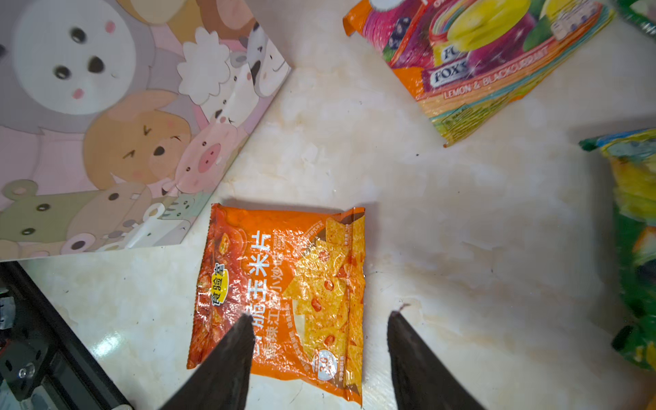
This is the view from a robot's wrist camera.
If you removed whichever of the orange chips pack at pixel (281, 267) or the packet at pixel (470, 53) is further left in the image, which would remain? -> the packet
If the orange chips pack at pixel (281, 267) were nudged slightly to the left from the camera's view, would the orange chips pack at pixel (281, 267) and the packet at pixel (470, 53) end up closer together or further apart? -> further apart
